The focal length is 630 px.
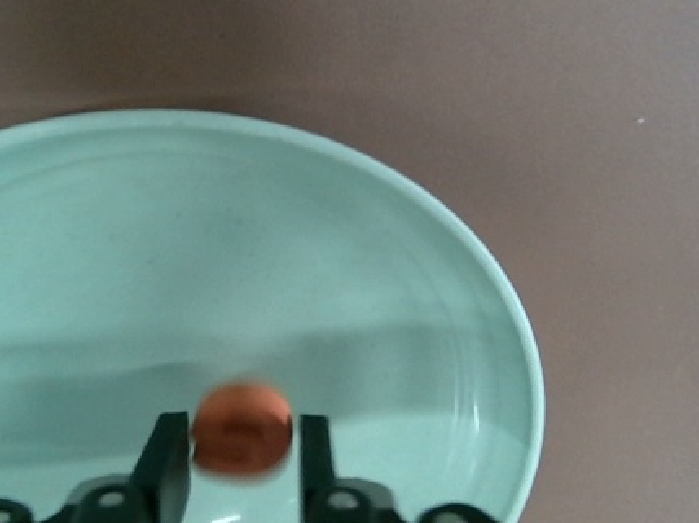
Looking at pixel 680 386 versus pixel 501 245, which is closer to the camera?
pixel 501 245

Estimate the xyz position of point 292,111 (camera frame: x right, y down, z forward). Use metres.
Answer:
(-0.014, -0.036, 0.148)

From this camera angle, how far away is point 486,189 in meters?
0.17

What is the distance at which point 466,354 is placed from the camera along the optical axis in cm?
17.5

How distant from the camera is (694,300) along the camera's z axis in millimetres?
204

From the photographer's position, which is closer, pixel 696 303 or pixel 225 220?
pixel 225 220

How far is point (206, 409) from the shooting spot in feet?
0.49

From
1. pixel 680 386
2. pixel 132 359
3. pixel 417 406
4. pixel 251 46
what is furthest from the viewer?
pixel 680 386

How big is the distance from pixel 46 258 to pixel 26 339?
0.02 meters

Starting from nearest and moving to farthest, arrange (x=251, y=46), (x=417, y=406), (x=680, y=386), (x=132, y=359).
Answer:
(x=251, y=46) < (x=132, y=359) < (x=417, y=406) < (x=680, y=386)

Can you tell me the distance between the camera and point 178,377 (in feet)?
0.55

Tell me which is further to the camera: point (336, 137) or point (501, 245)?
point (501, 245)

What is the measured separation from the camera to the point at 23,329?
5.95 inches

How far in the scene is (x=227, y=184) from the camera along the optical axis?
14.4 centimetres

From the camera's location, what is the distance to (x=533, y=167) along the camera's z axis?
0.17 metres

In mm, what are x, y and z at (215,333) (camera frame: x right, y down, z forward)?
(-35, 19, 165)

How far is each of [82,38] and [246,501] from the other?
0.14 meters

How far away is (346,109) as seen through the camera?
15.2 centimetres

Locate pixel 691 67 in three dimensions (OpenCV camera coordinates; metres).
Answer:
(0.088, -0.051, 0.169)

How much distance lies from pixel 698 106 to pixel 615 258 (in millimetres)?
46

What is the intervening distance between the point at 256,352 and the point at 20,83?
89 millimetres

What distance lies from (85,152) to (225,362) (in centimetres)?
7.0

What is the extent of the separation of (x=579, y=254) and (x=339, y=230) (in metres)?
0.07
